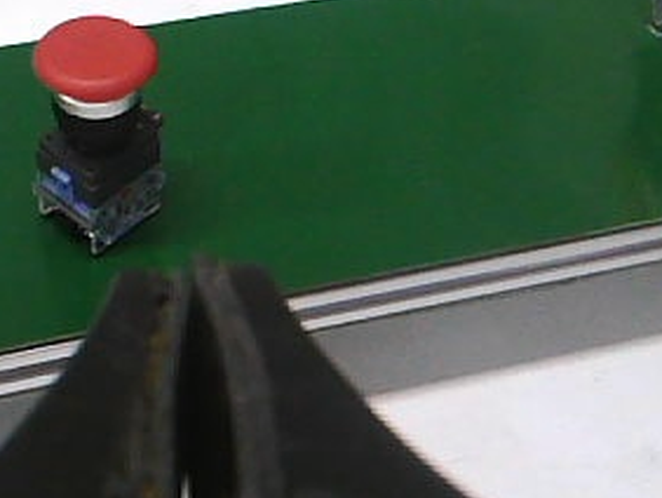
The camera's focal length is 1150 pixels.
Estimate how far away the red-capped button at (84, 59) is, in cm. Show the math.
True size: about 3.7 cm
Edge pixels: (34, 59), (156, 59)
Apparent size = 156 - 34 = 122 px
Distance = focal length * true size / apparent size = 1150 * 3.7 / 122 = 34.9 cm
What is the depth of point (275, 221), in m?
0.405
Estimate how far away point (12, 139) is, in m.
0.433
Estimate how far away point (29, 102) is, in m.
0.448
